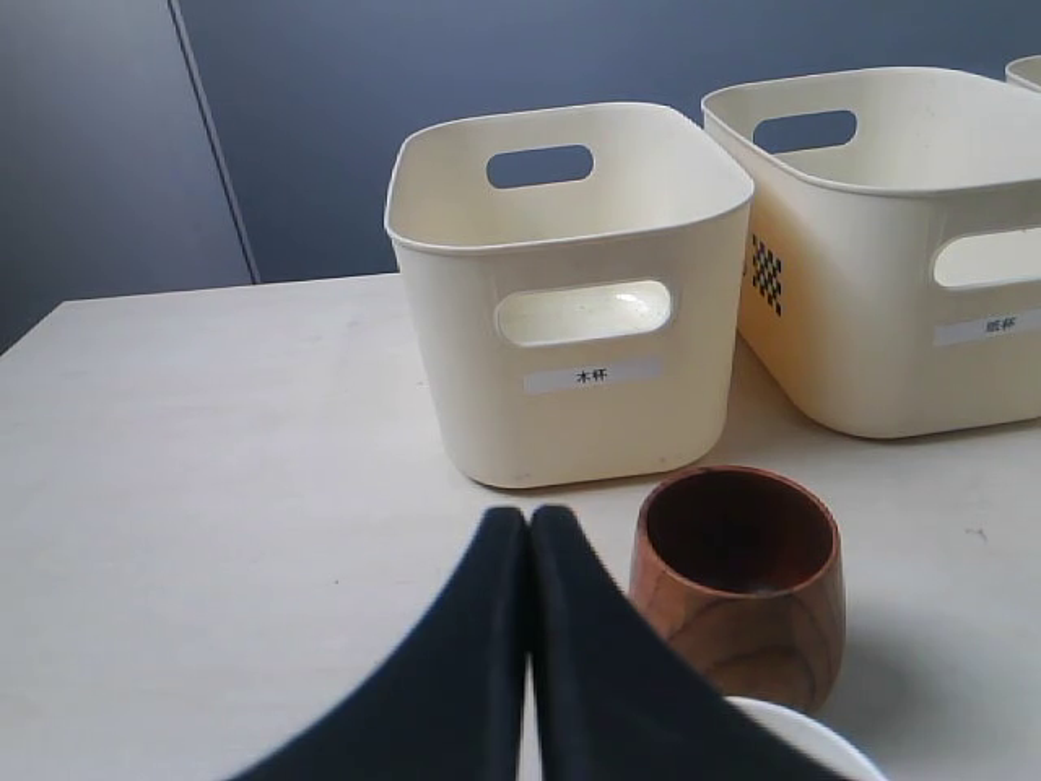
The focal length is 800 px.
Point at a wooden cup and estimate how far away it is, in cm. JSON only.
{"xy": [742, 578], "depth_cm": 34.6}
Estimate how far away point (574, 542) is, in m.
0.100
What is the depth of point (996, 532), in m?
0.388
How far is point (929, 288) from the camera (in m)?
0.394
